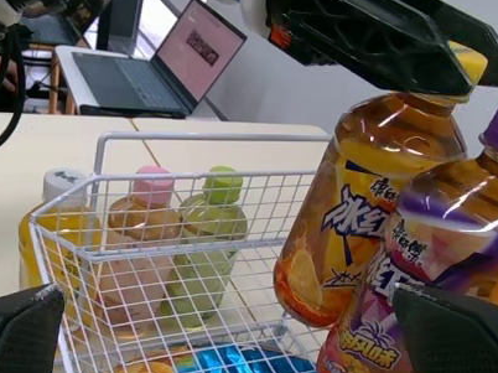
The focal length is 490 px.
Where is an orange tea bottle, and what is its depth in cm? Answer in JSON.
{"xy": [394, 136], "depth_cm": 22.6}
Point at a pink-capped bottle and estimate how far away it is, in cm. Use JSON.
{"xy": [140, 221], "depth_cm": 38.0}
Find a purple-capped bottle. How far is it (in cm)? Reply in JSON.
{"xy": [471, 215], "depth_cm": 17.8}
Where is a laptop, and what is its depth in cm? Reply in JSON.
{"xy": [169, 84], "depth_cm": 131.5}
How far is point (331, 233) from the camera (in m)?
0.263
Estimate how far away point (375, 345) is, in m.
0.221
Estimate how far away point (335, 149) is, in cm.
25.1
